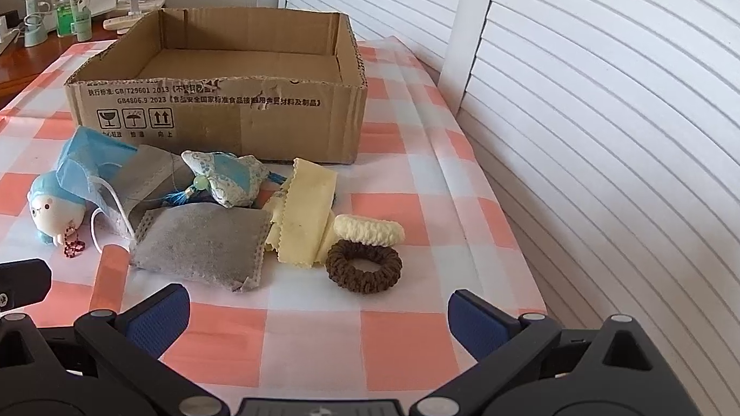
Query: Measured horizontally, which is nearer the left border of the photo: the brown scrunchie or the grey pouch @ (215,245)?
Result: The grey pouch.
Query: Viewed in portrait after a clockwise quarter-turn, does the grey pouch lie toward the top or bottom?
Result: Top.
